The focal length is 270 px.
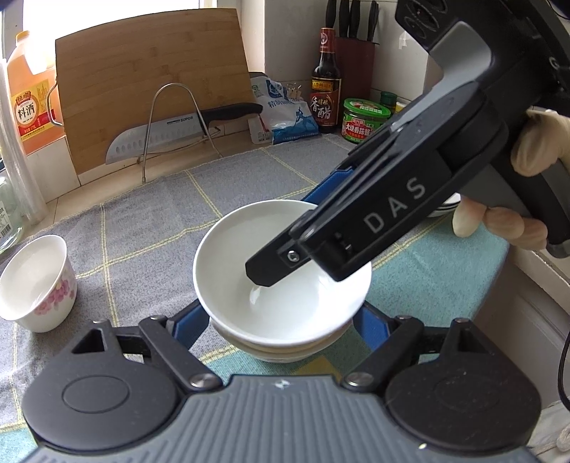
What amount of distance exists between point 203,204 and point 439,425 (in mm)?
343

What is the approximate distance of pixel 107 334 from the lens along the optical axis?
7.7cm

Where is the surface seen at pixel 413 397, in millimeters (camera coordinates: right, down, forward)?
(30, 37, 48)

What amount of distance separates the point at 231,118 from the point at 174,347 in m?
0.447

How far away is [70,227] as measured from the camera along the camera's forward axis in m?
0.299

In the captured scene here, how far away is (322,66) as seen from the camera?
0.467m

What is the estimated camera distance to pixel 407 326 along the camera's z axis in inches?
3.51

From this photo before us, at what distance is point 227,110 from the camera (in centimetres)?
42.8

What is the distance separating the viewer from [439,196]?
6.6 centimetres

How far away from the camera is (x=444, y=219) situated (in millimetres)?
329

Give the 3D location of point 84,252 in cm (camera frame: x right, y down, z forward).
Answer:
(-24.7, 1.7, 26.5)

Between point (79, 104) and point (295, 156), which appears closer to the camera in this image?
point (79, 104)

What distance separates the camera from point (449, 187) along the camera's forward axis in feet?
0.212

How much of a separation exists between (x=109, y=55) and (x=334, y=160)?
0.437 meters

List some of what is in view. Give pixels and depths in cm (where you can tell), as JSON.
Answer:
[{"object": "grey checked cloth", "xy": [150, 214], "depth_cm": 32.2}, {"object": "cutting board", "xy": [150, 86], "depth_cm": 34.5}, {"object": "knife", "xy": [171, 135], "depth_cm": 39.3}, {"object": "top white bowl", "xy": [281, 285]}]

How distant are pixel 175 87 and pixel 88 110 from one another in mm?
153

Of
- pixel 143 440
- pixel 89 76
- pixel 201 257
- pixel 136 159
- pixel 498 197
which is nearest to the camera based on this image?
pixel 143 440

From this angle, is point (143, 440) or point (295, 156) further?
point (295, 156)
